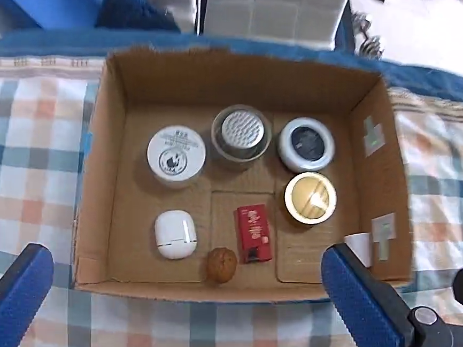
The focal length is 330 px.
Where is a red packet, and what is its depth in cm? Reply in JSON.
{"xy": [253, 224], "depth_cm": 38.3}
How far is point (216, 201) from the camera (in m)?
0.40
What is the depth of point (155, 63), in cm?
37.1
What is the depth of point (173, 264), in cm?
37.0
